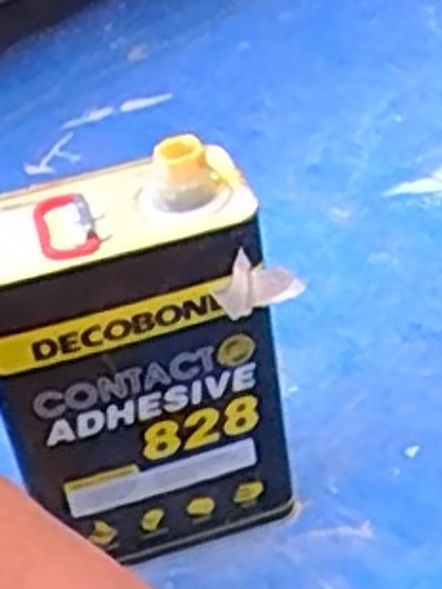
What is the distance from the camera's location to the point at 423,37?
130.3 centimetres

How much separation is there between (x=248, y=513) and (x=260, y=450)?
55 mm

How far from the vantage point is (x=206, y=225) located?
2.034ft

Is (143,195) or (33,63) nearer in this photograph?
(143,195)

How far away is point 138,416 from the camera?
66.0 cm

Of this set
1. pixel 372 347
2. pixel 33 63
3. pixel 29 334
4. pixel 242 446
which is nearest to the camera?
pixel 29 334

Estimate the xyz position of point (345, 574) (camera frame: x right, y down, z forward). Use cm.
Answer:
(7.7, 17.4, 69.2)

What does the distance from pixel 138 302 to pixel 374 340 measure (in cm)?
30.2

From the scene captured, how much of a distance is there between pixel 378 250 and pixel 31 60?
1.841 ft

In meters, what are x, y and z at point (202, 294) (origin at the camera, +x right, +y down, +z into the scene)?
(-0.010, 0.000, 0.623)

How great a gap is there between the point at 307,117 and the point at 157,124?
162 mm

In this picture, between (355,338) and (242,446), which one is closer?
(242,446)

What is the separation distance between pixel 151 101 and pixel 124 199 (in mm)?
616

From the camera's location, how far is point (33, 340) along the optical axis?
2.001 feet

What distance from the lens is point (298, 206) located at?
1.047 metres

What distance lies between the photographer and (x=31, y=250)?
0.621m

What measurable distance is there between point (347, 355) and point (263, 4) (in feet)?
2.240

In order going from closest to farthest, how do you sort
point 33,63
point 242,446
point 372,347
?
1. point 242,446
2. point 372,347
3. point 33,63

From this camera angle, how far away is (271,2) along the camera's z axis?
1.426 metres

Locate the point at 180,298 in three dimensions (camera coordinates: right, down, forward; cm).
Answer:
(-2.2, 0.2, 62.1)

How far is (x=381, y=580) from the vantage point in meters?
0.677

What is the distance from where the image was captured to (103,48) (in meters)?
1.339
